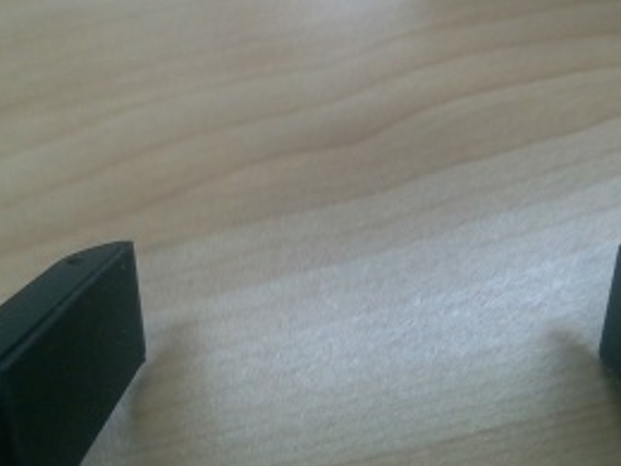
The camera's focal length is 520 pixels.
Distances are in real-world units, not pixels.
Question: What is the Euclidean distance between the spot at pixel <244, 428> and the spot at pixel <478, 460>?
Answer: ~52 mm.

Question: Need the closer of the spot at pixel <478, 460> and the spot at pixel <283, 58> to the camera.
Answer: The spot at pixel <478, 460>.

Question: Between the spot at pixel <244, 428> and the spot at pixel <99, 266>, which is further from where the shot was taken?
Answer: The spot at pixel <244, 428>.

